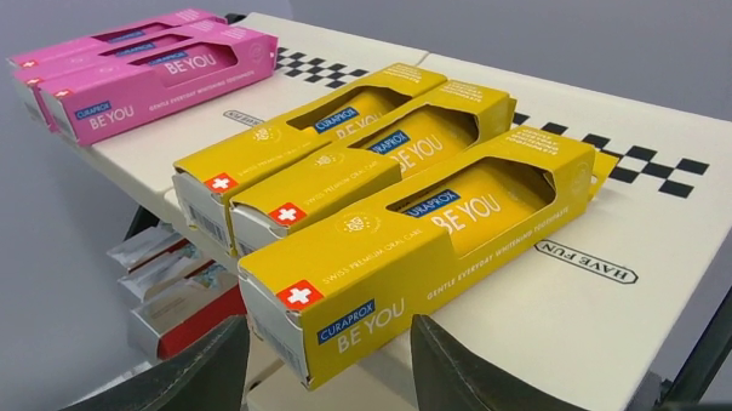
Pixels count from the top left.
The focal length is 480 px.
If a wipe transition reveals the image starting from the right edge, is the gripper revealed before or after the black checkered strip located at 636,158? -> After
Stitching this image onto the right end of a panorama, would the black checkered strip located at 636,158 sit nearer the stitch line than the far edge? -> No
